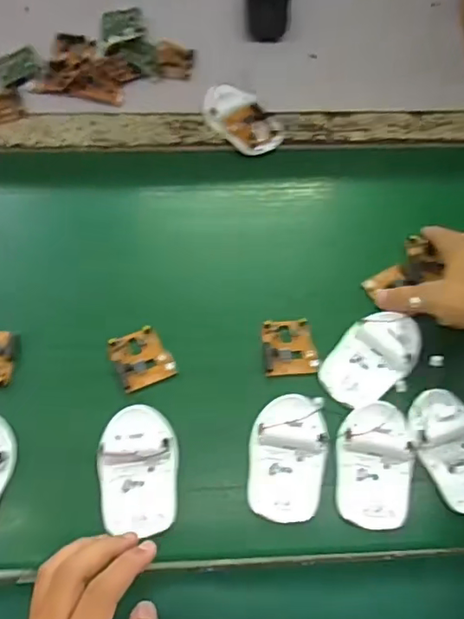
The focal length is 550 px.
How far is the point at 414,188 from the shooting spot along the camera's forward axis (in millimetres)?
808

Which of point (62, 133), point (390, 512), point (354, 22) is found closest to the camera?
point (390, 512)

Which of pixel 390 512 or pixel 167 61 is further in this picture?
pixel 167 61

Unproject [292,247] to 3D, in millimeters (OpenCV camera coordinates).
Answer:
(93, -96, 865)

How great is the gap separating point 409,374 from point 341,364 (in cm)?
5.8

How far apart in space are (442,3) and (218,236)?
1.375ft

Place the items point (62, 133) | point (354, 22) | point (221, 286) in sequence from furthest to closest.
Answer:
1. point (221, 286)
2. point (354, 22)
3. point (62, 133)

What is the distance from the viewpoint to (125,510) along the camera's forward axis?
415mm

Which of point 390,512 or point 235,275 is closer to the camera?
point 390,512

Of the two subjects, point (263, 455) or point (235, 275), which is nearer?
point (263, 455)

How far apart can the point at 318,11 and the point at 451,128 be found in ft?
0.872

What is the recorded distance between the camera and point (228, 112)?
0.594 m

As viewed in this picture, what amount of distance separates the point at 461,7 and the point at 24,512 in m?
0.831

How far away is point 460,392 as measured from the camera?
486mm

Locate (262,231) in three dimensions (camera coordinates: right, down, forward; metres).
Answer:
(0.047, -0.118, 0.852)

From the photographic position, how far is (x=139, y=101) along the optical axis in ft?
2.018

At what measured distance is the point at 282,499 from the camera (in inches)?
16.83

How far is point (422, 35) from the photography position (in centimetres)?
75.8

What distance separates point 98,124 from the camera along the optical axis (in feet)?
1.960

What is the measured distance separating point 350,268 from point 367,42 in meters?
0.317

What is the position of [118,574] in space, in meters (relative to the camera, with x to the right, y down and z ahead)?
(-0.066, 0.154, 0.314)

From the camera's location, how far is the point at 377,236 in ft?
2.798

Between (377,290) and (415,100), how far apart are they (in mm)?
419
